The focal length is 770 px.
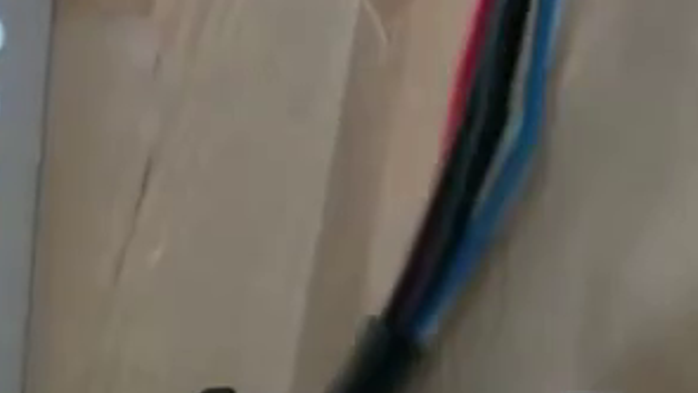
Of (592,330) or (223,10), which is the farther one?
(223,10)

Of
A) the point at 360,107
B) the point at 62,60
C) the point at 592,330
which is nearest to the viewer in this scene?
the point at 592,330

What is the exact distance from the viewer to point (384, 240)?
124 millimetres

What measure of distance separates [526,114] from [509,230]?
0.018 m

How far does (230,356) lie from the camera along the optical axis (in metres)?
0.129

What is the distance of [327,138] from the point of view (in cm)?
13.3

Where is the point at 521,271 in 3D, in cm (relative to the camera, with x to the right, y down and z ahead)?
(2.6, 1.1, 11.5)

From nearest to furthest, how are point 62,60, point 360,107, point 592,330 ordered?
1. point 592,330
2. point 360,107
3. point 62,60

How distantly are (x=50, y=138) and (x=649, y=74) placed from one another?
0.112m

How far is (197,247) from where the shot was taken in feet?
0.450

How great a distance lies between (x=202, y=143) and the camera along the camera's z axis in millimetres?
142

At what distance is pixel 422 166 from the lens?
12.5 centimetres

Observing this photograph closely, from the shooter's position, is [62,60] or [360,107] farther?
[62,60]

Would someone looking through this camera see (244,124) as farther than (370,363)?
Yes

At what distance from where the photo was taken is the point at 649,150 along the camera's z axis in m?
0.113

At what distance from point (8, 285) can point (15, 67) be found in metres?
0.042

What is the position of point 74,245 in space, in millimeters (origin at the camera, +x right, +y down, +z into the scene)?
(-54, 10, 148)

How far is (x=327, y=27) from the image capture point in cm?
13.8

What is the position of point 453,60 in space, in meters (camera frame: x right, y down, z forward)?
(0.017, -0.022, 0.128)

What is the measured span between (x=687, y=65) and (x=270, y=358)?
78 mm

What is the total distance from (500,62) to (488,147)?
0.55 inches

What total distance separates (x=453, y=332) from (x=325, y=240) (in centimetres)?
2.7

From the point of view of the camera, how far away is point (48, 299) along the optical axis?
0.147 meters
